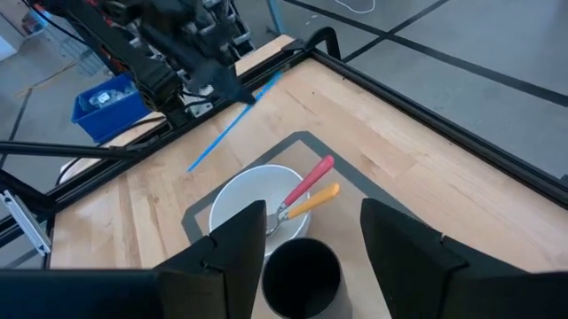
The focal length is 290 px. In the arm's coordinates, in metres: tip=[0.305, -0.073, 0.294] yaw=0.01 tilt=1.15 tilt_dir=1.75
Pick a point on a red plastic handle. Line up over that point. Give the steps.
Red plastic handle: pixel (324, 165)
Going straight down, the gripper lands: below the picture
Error right in the picture ≈ -0.025 m
Error up in the picture ≈ 0.189 m
Picture right, in the arm's axes = (cos(yaw), sin(yaw)) = (cos(0.01), sin(0.01)) = (1.000, 0.010)
Picture up, in the arm's axes = (-sin(yaw), cos(yaw)) = (-0.010, 1.000)
Move = error right · picture right + error up · picture up = -0.025 · (1.000, 0.010) + 0.189 · (-0.010, 1.000) = (-0.027, 0.189) m
Goal = tip + move = (0.305, -0.073) + (-0.027, 0.189) = (0.278, 0.116) m
Length of the move = √((-0.027)² + 0.189²) = 0.191 m
Lined up already (within 0.02 m)? 0.191 ≥ 0.02, so no
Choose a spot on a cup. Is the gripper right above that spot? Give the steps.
Cup: pixel (304, 289)
Going straight down, the gripper lands: below the picture
Error right in the picture ≈ -0.076 m
Error up in the picture ≈ 0.062 m
Picture right, in the arm's axes = (cos(yaw), sin(yaw)) = (cos(0.01), sin(0.01)) = (1.000, 0.010)
Picture up, in the arm's axes = (-sin(yaw), cos(yaw)) = (-0.010, 1.000)
Move = error right · picture right + error up · picture up = -0.076 · (1.000, 0.010) + 0.062 · (-0.010, 1.000) = (-0.077, 0.061) m
Goal = tip + move = (0.305, -0.073) + (-0.077, 0.061) = (0.228, -0.012) m
Length of the move = √((-0.077)² + 0.061²) = 0.098 m
Lined up (within 0.02 m)? 0.098 ≥ 0.02, so no
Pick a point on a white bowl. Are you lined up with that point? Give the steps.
White bowl: pixel (264, 182)
Going straight down, the gripper lands: below the picture
Error right in the picture ≈ -0.132 m
Error up in the picture ≈ 0.228 m
Picture right, in the arm's axes = (cos(yaw), sin(yaw)) = (cos(0.01), sin(0.01)) = (1.000, 0.010)
Picture up, in the arm's axes = (-sin(yaw), cos(yaw)) = (-0.010, 1.000)
Move = error right · picture right + error up · picture up = -0.132 · (1.000, 0.010) + 0.228 · (-0.010, 1.000) = (-0.134, 0.227) m
Goal = tip + move = (0.305, -0.073) + (-0.134, 0.227) = (0.171, 0.154) m
Length of the move = √((-0.134)² + 0.227²) = 0.264 m
Lined up (within 0.02 m)? 0.264 ≥ 0.02, so no
